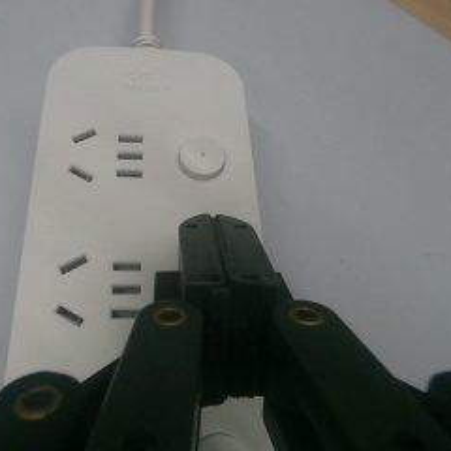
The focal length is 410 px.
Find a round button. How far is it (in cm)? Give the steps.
Position in the image: (202, 158)
Edges: (179, 158), (224, 158)
Apparent span = 224 - 179 = 45 px
Physical span: about 1.4 cm
Distance = focal length * physical span / apparent span = 410 * 1.4 / 45 = 12.8 cm
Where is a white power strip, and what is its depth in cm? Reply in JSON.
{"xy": [98, 188], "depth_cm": 12.0}
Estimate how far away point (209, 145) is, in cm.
12.9
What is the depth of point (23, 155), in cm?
16.0
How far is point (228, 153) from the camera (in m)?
0.129
